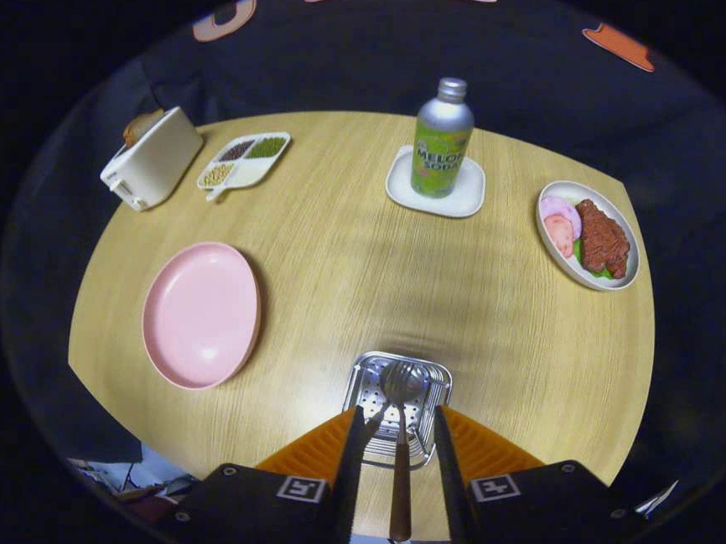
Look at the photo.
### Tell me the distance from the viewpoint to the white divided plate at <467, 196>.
352 millimetres

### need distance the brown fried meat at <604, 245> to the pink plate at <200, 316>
564 millimetres

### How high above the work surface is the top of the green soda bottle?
175 millimetres

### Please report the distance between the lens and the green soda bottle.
213 millimetres

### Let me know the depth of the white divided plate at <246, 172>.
349 millimetres

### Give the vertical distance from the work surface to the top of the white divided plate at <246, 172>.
19 millimetres

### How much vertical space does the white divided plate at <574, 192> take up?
33 millimetres

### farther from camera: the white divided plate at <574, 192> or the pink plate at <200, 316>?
The white divided plate

